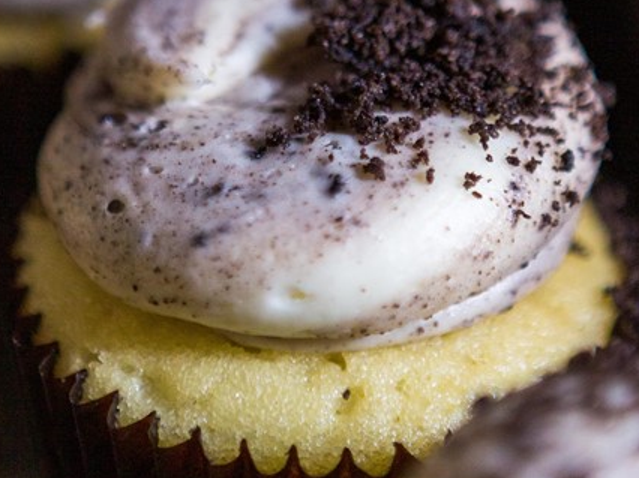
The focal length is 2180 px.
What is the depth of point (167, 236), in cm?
22.0
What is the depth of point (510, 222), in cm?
22.1
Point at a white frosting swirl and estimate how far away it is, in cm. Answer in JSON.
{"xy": [309, 198], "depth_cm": 21.9}
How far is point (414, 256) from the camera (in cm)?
21.7
